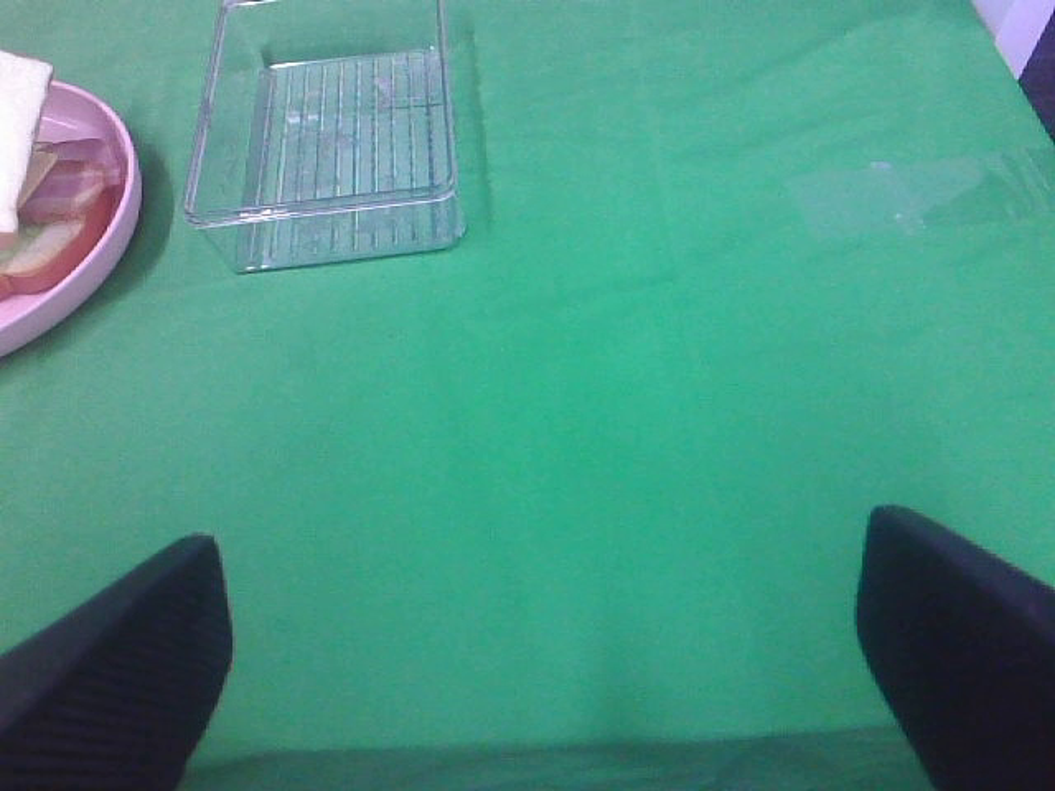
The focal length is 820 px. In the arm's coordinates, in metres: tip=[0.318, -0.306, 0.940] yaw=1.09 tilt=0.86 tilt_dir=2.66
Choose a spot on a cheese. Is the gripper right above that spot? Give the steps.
Cheese: at (23, 74)
Going straight down, the gripper lands at: (515, 719)
Gap right in the picture ≈ -0.242 m
Gap up in the picture ≈ 0.292 m
Picture right, in the arm's axes = (cos(yaw), sin(yaw)) = (cos(1.09), sin(1.09)) = (0.462, 0.887)
Picture up, in the arm's axes = (-sin(yaw), cos(yaw)) = (-0.887, 0.462)
Move = gap right × picture right + gap up × picture up = -0.242 × (0.462, 0.887) + 0.292 × (-0.887, 0.462) = (-0.371, -0.080) m
Goal = tip + move = (0.318, -0.306) + (-0.371, -0.080) = (-0.053, -0.386) m
Length of the move = √((-0.371)² + (-0.080)²) = 0.380 m
Lined up (within 0.02 m)? 0.380 ≥ 0.02, so no
